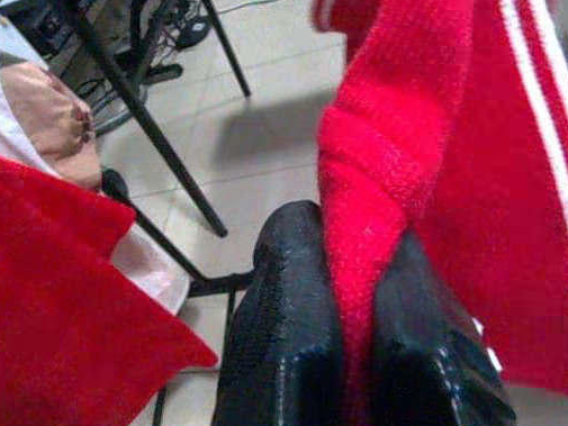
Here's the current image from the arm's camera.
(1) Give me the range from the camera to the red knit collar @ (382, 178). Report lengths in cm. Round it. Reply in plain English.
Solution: It's about 7 centimeters away.
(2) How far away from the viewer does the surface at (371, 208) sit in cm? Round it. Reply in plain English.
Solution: Close to 7 centimeters.
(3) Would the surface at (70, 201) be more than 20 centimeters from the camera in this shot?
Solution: Yes
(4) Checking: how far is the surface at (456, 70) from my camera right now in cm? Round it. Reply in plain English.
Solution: Estimated at 8 centimeters.
